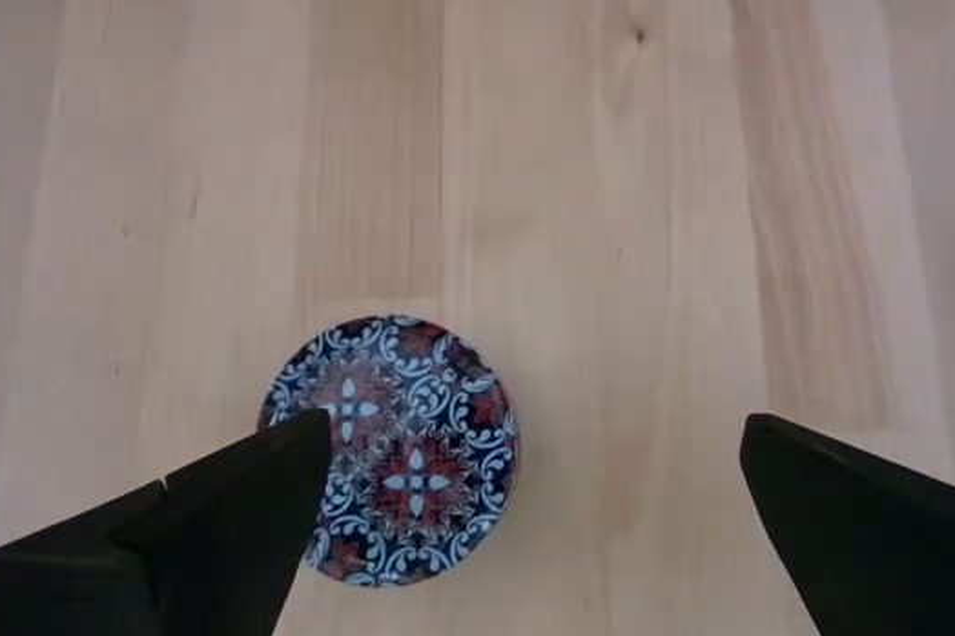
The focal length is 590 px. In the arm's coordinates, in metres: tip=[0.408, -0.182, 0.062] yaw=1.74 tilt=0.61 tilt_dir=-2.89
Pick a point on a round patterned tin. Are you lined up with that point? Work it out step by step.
Round patterned tin: pixel (387, 370)
Spot straight below the gripper: (529, 457)
Offset right in the image ≈ -0.033 m
Offset up in the image ≈ 0.018 m
Image right, in the arm's axes = (cos(yaw), sin(yaw)) = (cos(1.74), sin(1.74)) = (-0.168, 0.986)
Image up, in the arm's axes = (-sin(yaw), cos(yaw)) = (-0.986, -0.168)
Move = offset right × image right + offset up × image up = -0.033 × (-0.168, 0.986) + 0.018 × (-0.986, -0.168) = (-0.012, -0.036) m
Goal = tip + move = (0.408, -0.182) + (-0.012, -0.036) = (0.396, -0.218) m
Length of the move = √((-0.012)² + (-0.036)²) = 0.038 m
Lined up (within 0.02 m)? 0.038 ≥ 0.02, so no
